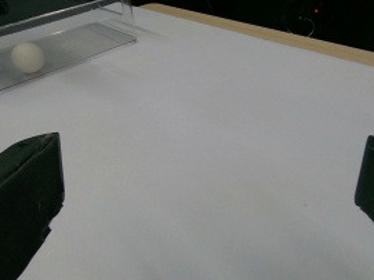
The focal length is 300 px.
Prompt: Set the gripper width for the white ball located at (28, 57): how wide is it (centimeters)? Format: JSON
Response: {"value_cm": 4.2}

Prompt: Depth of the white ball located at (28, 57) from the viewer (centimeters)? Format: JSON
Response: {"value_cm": 39.8}

